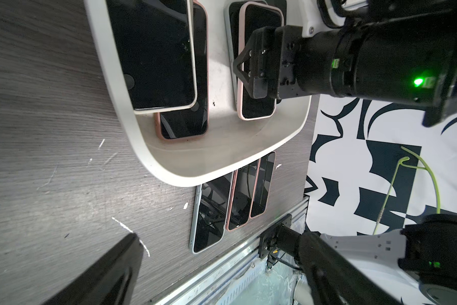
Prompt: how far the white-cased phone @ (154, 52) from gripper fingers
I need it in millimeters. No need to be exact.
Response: 150 millimeters

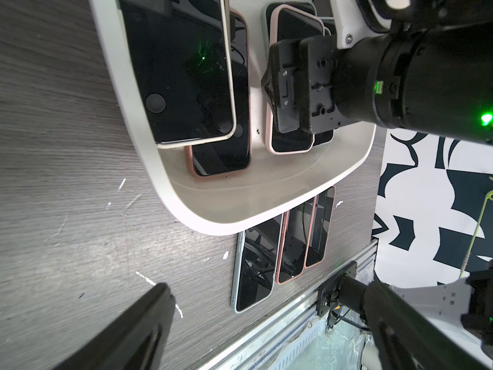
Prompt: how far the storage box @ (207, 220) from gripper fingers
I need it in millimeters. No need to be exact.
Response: 59 millimeters

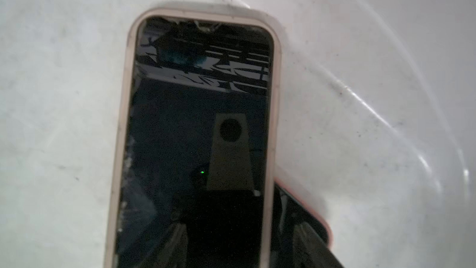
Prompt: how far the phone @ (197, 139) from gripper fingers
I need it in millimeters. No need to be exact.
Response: 50 millimeters

